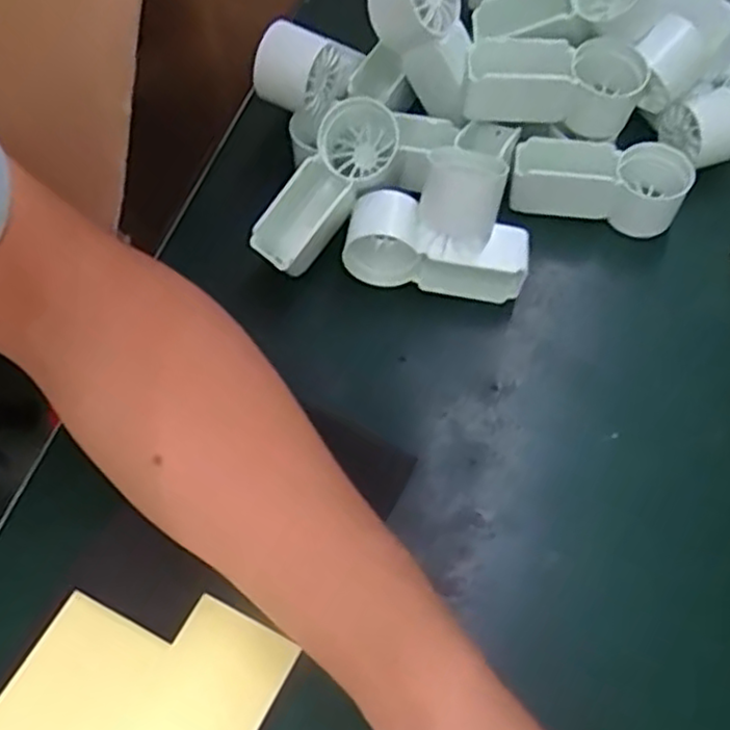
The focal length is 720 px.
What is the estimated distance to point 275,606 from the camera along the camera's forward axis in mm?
273

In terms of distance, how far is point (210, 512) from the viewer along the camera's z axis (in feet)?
0.901

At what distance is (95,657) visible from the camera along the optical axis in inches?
11.95

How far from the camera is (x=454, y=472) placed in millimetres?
344

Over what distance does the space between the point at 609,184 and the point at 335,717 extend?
30.2cm

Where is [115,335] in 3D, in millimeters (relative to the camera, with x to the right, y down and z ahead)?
(-97, -10, 288)

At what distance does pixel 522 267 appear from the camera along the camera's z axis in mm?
373

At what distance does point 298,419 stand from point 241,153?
200 millimetres

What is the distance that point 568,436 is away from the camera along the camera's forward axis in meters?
0.351

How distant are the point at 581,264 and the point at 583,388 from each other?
0.085 metres

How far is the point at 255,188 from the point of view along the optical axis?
0.436 m

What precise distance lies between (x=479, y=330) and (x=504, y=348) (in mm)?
18

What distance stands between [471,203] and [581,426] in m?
0.124

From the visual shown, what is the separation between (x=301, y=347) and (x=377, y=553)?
6.00 inches

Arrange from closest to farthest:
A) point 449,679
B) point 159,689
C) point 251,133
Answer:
point 449,679, point 159,689, point 251,133

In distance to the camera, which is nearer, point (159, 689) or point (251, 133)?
point (159, 689)

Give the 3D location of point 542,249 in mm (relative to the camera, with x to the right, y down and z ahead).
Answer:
(100, -64, 415)

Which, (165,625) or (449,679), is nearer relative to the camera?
(449,679)

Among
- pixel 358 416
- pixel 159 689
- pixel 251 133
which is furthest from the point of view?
pixel 251 133

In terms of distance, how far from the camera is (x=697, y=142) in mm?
415

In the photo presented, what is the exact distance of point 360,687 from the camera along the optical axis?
9.90 inches

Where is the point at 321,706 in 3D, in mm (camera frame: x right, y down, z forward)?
(-17, 139, 281)

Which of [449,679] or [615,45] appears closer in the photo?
[449,679]
